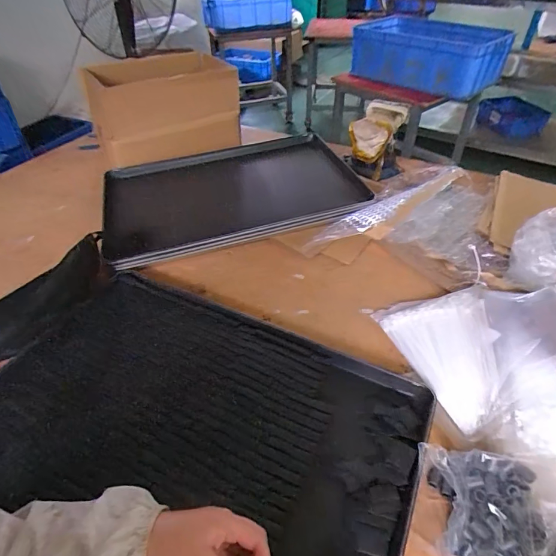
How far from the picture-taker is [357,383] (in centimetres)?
57.3

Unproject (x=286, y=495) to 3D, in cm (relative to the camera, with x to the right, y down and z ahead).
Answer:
(1.0, 26.3, 46.1)

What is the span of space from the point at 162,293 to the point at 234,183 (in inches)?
19.98

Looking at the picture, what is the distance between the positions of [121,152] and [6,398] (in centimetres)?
75.7

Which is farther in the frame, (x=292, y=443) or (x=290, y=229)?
(x=290, y=229)

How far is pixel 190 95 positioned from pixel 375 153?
1.724 feet

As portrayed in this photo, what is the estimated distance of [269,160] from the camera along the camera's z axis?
107.4cm

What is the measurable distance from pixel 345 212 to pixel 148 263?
1.365 ft

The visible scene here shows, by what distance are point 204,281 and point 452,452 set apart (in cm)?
50.7

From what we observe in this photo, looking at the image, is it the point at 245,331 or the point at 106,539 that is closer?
the point at 106,539

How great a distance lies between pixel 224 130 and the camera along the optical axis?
1.128 metres

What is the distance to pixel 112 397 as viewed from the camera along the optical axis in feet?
1.811

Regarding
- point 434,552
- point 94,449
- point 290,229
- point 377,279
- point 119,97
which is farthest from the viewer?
point 119,97

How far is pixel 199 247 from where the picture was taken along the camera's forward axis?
2.569 feet

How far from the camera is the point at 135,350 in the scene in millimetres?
613

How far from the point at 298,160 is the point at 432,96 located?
887mm

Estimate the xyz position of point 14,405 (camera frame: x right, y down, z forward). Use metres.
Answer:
(-0.365, 0.176, 0.528)

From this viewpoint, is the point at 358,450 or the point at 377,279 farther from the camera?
the point at 377,279

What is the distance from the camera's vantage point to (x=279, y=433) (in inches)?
20.29

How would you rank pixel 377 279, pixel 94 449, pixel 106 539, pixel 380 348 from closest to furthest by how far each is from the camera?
pixel 106 539 < pixel 94 449 < pixel 380 348 < pixel 377 279

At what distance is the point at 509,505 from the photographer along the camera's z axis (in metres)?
0.428

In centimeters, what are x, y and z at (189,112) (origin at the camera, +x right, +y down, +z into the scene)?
(-24.9, -46.3, 106.5)

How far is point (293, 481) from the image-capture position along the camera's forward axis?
47.3cm
